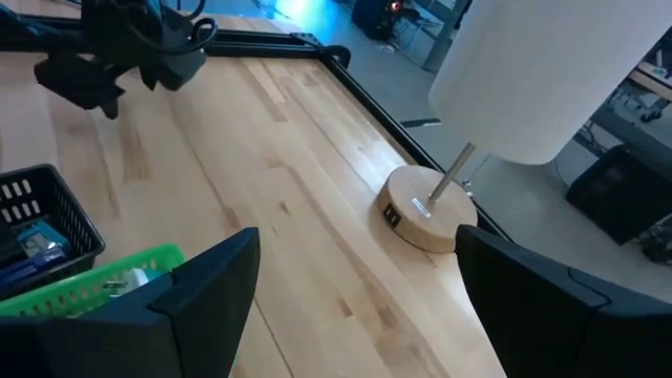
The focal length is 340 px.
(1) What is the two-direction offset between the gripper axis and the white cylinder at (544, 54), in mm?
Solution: right by 163 millimetres and up by 60 millimetres
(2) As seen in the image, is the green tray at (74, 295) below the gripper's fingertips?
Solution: yes
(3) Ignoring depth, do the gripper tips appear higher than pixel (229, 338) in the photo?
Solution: yes
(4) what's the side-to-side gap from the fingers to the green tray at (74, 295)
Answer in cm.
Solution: left by 20.3 centimetres
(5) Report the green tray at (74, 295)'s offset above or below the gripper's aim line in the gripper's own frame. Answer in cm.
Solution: down by 10.8 centimetres
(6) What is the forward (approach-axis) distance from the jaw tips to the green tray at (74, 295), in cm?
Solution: 11.0 centimetres
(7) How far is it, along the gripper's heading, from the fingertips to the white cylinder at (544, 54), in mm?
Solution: 207 millimetres
